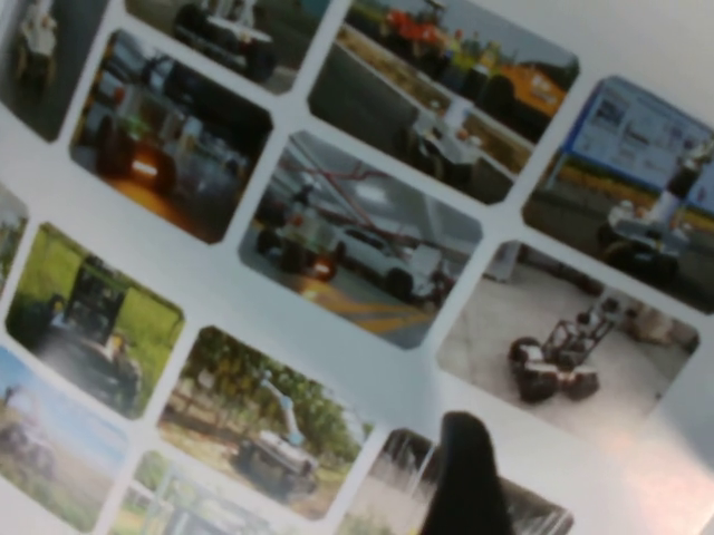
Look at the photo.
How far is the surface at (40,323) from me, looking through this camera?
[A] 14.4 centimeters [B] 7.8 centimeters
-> A
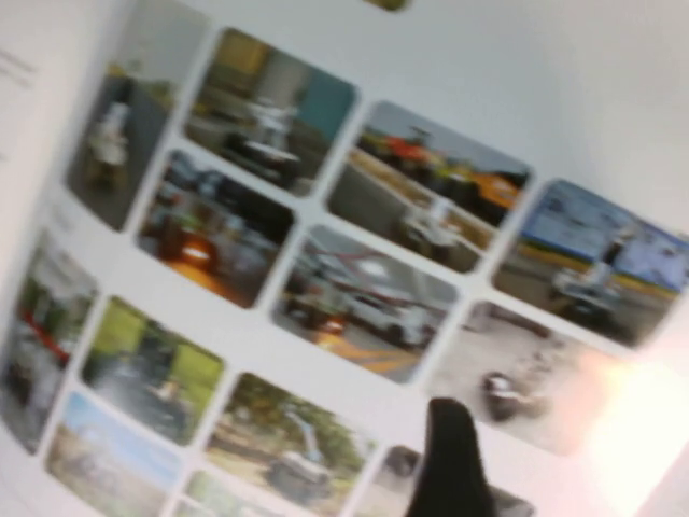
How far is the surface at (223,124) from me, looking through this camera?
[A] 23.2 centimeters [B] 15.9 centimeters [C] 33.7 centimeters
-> B
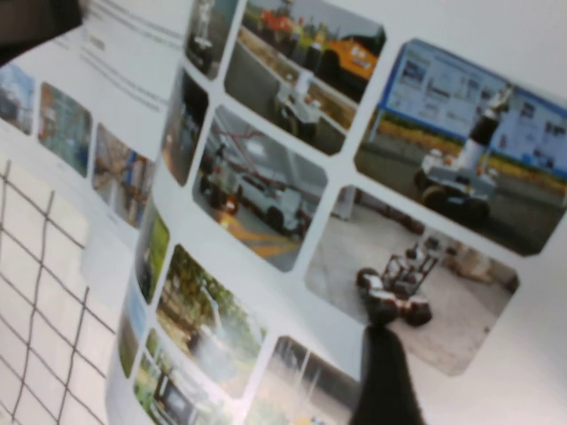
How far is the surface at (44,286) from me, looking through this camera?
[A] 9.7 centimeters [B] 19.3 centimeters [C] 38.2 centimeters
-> C
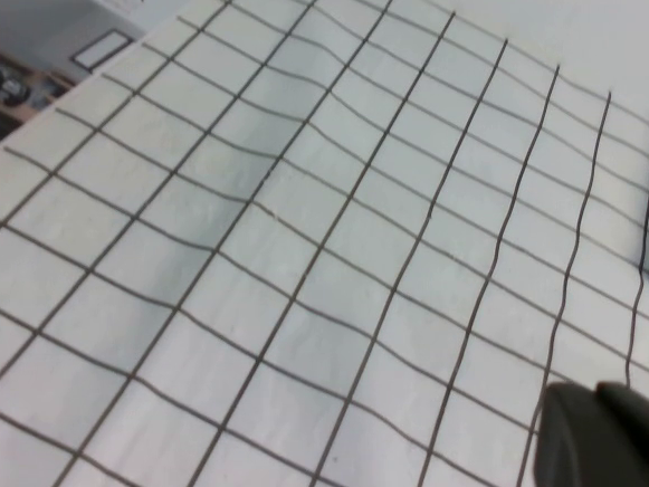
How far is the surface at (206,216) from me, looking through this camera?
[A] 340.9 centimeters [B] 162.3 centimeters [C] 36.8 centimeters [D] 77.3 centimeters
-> C
